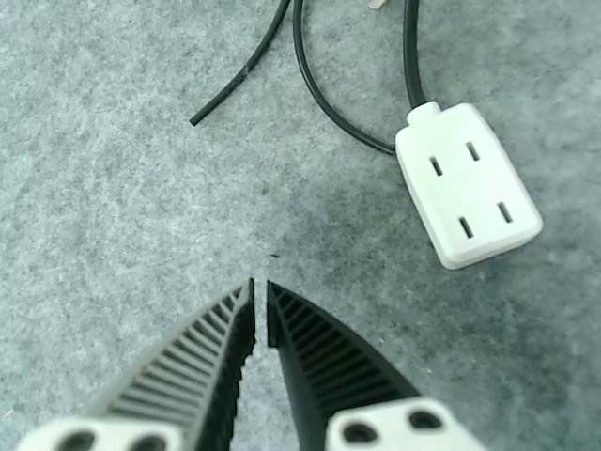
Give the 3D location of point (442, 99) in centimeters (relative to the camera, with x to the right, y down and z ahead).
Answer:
(5.4, -4.7, 15.8)

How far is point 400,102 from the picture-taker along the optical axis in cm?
16.2

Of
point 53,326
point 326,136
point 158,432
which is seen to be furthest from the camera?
point 53,326

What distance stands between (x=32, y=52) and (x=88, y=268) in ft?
0.389

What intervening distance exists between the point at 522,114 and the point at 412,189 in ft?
0.164

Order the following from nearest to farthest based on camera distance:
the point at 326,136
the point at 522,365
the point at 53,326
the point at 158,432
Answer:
the point at 158,432, the point at 522,365, the point at 326,136, the point at 53,326

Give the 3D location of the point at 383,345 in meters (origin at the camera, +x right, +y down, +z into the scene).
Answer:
(0.031, 0.043, 0.153)

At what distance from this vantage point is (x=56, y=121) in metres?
0.206

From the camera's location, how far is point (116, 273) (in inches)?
7.32

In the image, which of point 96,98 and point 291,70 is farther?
point 96,98

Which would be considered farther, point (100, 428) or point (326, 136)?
point (326, 136)

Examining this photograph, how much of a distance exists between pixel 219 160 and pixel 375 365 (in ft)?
0.388

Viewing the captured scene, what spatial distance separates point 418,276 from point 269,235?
0.194 feet

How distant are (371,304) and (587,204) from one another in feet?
0.261

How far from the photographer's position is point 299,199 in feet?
0.552

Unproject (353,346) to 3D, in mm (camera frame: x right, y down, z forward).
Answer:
(12, 27, 95)

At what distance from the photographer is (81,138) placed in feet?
0.659

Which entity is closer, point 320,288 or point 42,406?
point 320,288

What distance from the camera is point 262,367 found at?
0.163 meters

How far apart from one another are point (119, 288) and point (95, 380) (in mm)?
40

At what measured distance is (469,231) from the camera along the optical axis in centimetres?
12.9

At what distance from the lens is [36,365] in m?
0.191

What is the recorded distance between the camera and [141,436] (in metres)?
0.068
